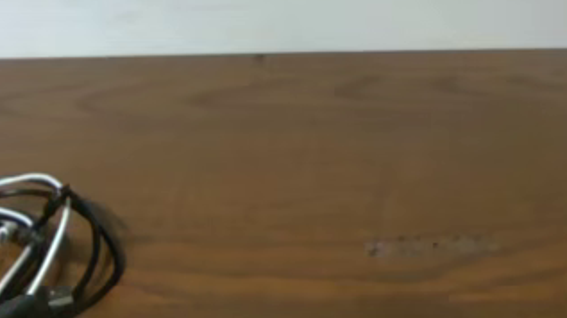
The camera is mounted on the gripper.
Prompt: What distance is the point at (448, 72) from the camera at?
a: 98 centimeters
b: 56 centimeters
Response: b

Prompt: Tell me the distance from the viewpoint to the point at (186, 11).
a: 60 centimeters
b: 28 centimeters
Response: a

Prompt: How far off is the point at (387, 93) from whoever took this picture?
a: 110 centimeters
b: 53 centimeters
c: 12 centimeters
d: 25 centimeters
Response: b

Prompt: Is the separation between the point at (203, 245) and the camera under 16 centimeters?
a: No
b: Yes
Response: a

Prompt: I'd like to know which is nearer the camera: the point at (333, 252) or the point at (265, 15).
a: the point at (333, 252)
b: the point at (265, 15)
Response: a

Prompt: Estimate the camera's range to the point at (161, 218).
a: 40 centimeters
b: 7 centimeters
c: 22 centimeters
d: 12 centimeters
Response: a

